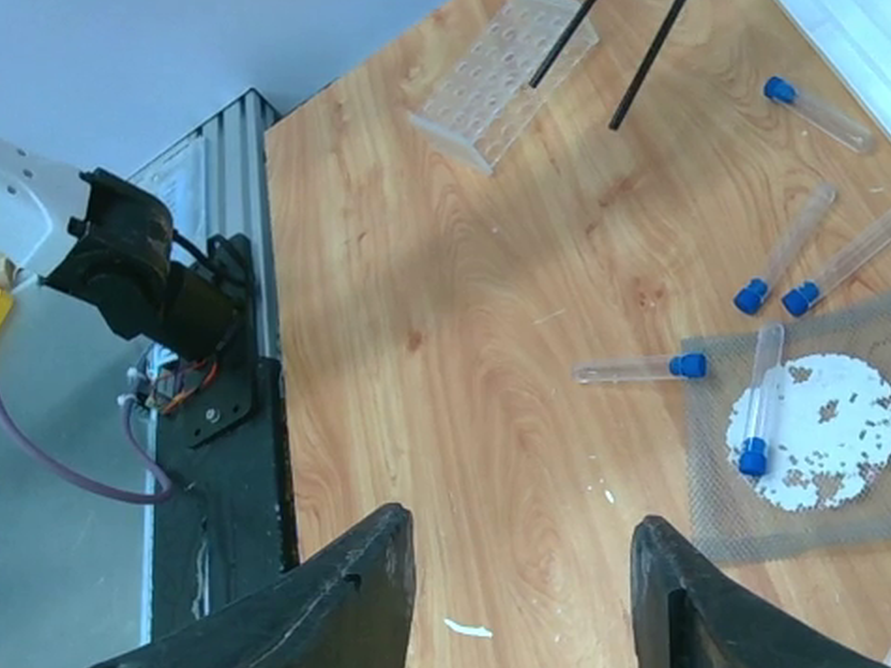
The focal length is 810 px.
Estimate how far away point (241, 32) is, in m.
0.767
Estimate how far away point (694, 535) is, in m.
0.400
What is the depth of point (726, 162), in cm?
48.9
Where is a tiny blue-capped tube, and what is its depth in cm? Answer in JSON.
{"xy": [685, 366], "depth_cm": 42.0}
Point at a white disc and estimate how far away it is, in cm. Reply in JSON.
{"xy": [833, 432], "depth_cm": 38.6}
